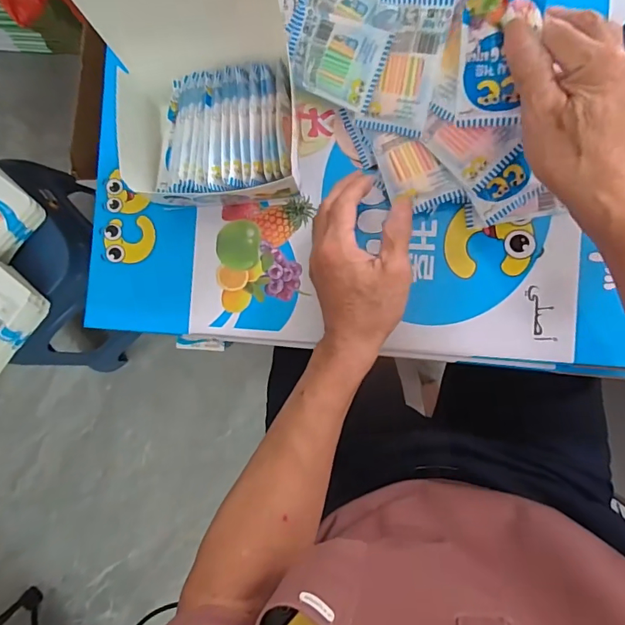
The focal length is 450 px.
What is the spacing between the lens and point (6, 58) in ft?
3.871

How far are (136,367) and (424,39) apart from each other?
963mm

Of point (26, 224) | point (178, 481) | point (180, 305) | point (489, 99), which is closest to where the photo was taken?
point (489, 99)

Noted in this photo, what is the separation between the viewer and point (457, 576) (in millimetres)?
280

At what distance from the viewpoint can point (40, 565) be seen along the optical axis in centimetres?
116.7

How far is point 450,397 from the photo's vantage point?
1.920 feet

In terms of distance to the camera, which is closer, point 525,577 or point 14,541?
point 525,577

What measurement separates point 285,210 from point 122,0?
0.208 metres

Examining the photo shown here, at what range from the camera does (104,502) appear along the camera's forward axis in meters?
1.110

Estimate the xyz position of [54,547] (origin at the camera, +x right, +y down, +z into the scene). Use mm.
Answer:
(-667, 607, 1151)

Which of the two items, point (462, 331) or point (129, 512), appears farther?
point (129, 512)

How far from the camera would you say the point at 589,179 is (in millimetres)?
299

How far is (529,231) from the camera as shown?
16.73 inches

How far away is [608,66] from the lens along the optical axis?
285 mm

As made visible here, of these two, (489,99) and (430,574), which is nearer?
(430,574)

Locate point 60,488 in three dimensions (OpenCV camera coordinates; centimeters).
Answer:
(-63.6, 44.3, 112.1)

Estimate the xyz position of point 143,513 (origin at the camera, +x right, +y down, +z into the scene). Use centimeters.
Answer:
(-41.2, 48.8, 108.7)

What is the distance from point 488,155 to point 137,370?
3.140 ft

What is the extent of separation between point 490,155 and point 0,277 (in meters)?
0.683

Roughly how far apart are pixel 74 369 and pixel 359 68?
99.7 centimetres

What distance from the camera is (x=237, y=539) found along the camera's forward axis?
33.3 cm

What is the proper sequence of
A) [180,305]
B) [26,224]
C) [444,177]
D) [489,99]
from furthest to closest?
1. [26,224]
2. [180,305]
3. [444,177]
4. [489,99]

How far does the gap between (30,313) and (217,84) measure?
1.615 ft
